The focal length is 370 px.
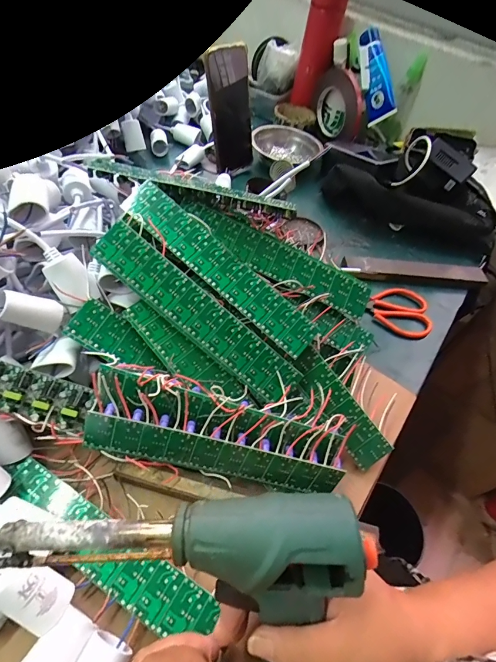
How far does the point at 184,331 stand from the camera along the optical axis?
311 mm

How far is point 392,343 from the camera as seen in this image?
451 mm

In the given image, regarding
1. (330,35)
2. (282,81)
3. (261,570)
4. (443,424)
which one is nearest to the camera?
(261,570)

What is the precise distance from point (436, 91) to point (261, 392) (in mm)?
783

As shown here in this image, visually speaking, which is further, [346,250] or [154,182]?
[346,250]

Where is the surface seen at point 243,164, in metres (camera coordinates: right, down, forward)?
(-0.008, -0.280, 0.615)

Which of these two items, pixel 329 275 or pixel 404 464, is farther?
pixel 404 464

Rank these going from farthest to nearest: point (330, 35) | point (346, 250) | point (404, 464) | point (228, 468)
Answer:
1. point (404, 464)
2. point (330, 35)
3. point (346, 250)
4. point (228, 468)

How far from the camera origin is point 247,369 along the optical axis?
1.026 feet

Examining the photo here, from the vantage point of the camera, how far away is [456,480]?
1.02 metres

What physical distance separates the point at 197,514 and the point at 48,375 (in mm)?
187

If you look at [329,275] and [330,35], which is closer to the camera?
[329,275]

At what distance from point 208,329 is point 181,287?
0.04 meters

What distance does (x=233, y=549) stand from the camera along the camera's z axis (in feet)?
0.54

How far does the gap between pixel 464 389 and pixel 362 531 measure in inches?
27.96

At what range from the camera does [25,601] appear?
0.21m

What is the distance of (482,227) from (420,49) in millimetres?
341

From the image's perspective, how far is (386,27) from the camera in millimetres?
664

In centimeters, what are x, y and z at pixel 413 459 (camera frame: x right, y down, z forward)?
(47.9, 37.2, 105.8)

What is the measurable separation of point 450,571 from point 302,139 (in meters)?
1.13

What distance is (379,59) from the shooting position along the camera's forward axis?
0.62m

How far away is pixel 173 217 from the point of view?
12.79 inches

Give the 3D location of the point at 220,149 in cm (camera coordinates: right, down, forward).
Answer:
(-4.2, -27.9, 56.1)
